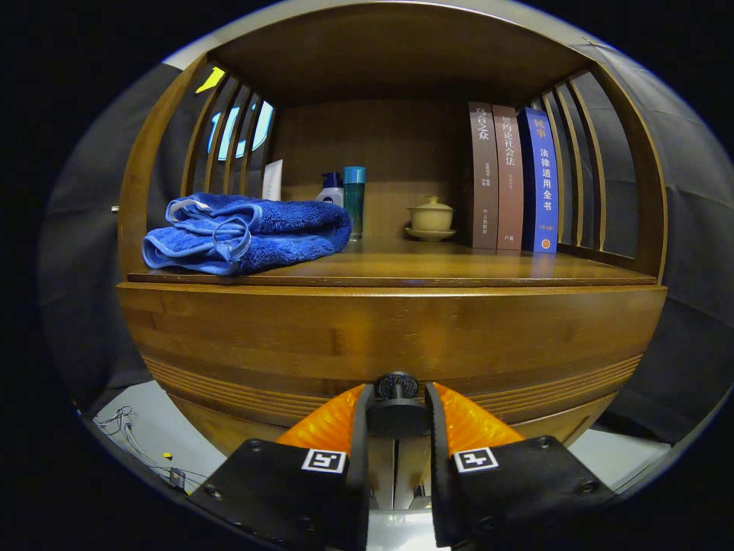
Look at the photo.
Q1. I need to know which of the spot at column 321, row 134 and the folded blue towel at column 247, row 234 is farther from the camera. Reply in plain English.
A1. Checking the spot at column 321, row 134 against the folded blue towel at column 247, row 234, the farther from the camera turns out to be the spot at column 321, row 134.

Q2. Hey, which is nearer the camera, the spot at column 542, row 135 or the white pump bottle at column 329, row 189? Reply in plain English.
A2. Between the white pump bottle at column 329, row 189 and the spot at column 542, row 135, the nearer to the camera turns out to be the spot at column 542, row 135.

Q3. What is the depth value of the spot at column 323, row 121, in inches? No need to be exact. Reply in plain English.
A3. Relative to the camera, the spot at column 323, row 121 sits at a depth of 17 in.

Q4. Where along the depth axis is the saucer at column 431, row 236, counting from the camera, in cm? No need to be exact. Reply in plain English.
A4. The saucer at column 431, row 236 sits 38 cm from the camera.

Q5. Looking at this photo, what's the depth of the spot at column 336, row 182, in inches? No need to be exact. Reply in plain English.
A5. The estimated depth of the spot at column 336, row 182 from the camera is 16 in.

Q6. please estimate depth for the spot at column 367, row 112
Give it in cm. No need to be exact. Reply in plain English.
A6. The depth of the spot at column 367, row 112 is 42 cm.

